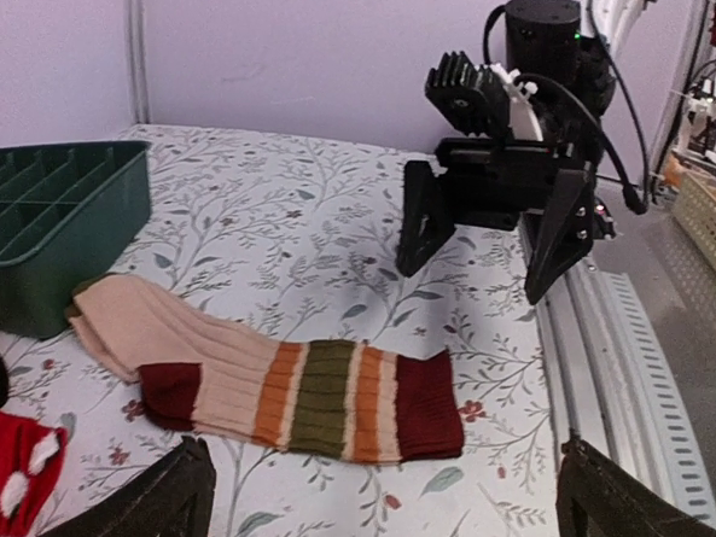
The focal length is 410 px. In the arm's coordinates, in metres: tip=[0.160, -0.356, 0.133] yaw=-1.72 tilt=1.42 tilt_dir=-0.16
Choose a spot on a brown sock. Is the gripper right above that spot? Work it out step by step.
Brown sock: pixel (355, 402)
Going straight down, the gripper lands: below the picture
Error right in the picture ≈ -0.006 m
Error up in the picture ≈ 0.101 m
Picture right, in the arm's axes = (cos(yaw), sin(yaw)) = (cos(-1.72), sin(-1.72)) = (-0.149, -0.989)
Picture up, in the arm's axes = (-sin(yaw), cos(yaw)) = (0.989, -0.149)
Move = error right · picture right + error up · picture up = -0.006 · (-0.149, -0.989) + 0.101 · (0.989, -0.149) = (0.101, -0.009) m
New position = tip + move = (0.160, -0.356) + (0.101, -0.009) = (0.261, -0.365) m
Distance to move = √(0.101² + (-0.009)²) = 0.101 m
Lined up (within 0.02 m)? 0.101 ≥ 0.02, so no
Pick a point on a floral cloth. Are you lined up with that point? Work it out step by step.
Floral cloth: pixel (272, 231)
Going straight down, the gripper lands: below the picture
Error right in the picture ≈ -0.105 m
Error up in the picture ≈ 0.314 m
Picture right, in the arm's axes = (cos(yaw), sin(yaw)) = (cos(-1.72), sin(-1.72)) = (-0.149, -0.989)
Picture up, in the arm's axes = (-sin(yaw), cos(yaw)) = (0.989, -0.149)
Move = error right · picture right + error up · picture up = -0.105 · (-0.149, -0.989) + 0.314 · (0.989, -0.149) = (0.326, 0.057) m
New position = tip + move = (0.160, -0.356) + (0.326, 0.057) = (0.486, -0.299) m
Distance to move = √(0.326² + 0.057²) = 0.331 m
Lined up (within 0.02 m)? 0.331 ≥ 0.02, so no
